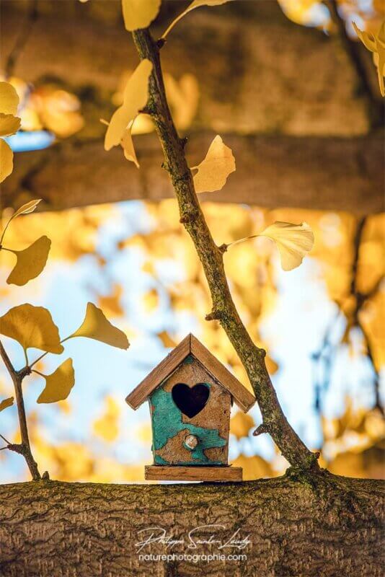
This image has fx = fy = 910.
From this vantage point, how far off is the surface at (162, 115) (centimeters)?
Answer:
About 66.6 cm.
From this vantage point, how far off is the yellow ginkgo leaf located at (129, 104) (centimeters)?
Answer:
About 57.8 cm.
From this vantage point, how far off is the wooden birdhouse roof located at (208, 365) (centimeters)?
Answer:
About 73.4 cm.
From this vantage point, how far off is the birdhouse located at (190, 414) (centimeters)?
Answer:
About 76.2 cm.
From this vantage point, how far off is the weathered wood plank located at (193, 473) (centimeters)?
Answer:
About 71.2 cm.
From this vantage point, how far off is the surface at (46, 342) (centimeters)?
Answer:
About 68.6 cm.
